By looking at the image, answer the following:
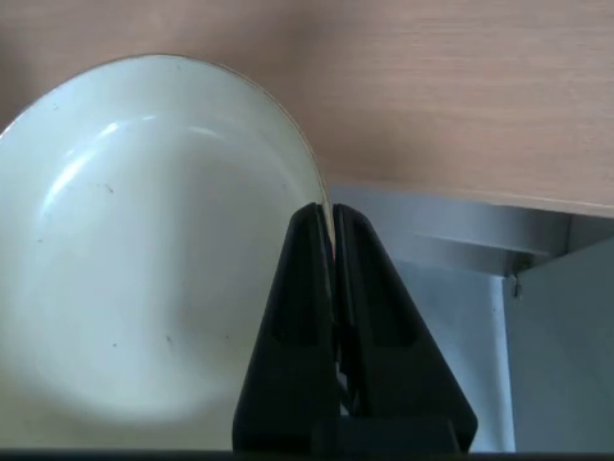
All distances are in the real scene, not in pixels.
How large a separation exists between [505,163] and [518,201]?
21 millimetres

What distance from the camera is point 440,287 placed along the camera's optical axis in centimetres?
94.4

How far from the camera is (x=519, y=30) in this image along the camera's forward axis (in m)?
0.23

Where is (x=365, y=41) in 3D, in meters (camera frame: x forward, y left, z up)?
(0.254, -0.035, 0.115)

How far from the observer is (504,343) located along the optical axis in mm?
897

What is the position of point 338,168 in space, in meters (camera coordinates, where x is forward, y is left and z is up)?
(0.236, -0.018, 0.035)

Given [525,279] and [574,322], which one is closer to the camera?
[574,322]

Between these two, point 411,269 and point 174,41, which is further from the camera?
point 411,269

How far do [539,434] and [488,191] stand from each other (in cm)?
52.2

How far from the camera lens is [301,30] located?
0.27 metres

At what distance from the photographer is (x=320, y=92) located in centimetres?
25.1

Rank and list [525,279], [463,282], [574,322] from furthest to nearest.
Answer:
[463,282] > [525,279] > [574,322]

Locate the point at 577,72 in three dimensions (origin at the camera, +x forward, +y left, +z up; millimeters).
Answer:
(222, -142, 83)

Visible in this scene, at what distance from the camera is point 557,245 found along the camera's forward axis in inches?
21.05

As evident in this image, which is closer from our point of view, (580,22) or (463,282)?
(580,22)

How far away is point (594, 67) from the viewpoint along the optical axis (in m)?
0.22

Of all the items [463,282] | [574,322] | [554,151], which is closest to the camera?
[554,151]

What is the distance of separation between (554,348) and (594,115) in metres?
0.40

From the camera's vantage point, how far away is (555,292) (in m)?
0.53

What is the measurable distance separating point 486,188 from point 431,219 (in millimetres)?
375

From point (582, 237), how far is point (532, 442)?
0.32 m

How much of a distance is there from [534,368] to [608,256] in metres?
0.29

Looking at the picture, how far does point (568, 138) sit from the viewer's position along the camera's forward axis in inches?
8.41
